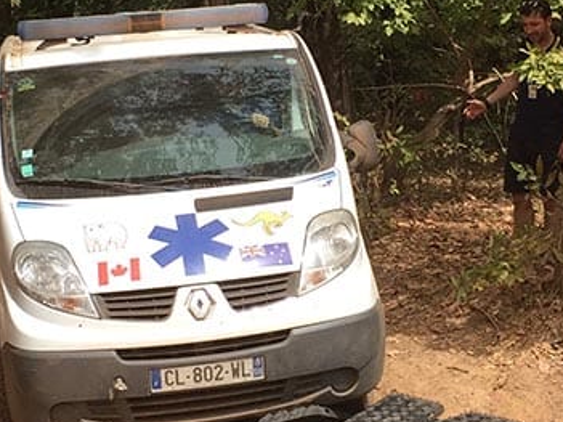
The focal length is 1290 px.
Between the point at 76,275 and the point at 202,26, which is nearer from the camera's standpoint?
the point at 76,275

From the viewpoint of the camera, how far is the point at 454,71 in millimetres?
11243

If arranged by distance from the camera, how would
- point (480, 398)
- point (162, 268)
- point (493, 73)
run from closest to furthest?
point (162, 268)
point (480, 398)
point (493, 73)

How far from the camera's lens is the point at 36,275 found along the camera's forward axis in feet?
19.6

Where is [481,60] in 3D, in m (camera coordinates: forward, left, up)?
(11.54, -1.80, 1.35)

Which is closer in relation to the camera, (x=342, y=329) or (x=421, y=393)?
(x=342, y=329)

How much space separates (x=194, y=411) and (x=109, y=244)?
0.87m

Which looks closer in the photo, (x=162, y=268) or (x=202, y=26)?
(x=162, y=268)

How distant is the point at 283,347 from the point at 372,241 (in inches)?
165

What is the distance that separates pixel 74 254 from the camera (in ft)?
19.5

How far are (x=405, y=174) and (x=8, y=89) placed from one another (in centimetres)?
526

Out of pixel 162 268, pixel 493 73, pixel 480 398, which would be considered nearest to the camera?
pixel 162 268

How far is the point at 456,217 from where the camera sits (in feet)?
36.6

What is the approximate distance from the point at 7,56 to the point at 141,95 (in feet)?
2.74

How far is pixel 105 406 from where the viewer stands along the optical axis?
19.5 ft

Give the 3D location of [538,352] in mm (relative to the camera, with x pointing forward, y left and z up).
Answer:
(7472, -1497, -823)

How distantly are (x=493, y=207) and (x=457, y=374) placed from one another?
4.41 m

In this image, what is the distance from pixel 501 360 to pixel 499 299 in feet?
2.31

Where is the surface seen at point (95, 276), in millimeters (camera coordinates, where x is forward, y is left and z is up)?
(5914, 845, -300)

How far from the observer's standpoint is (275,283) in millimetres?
6048

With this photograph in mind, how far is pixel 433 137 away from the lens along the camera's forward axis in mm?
11217

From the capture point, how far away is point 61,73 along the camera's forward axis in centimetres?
679

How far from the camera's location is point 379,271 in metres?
9.34
